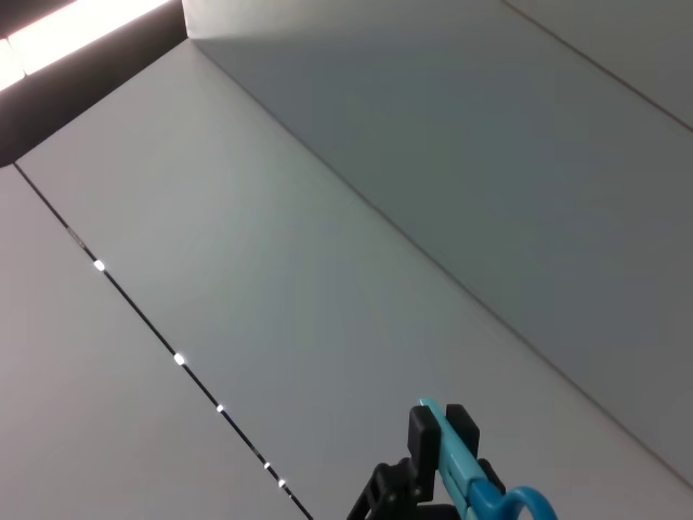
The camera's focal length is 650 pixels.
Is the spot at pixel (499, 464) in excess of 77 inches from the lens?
no

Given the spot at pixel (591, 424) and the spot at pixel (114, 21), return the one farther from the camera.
spot at pixel (114, 21)

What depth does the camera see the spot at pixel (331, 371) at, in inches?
34

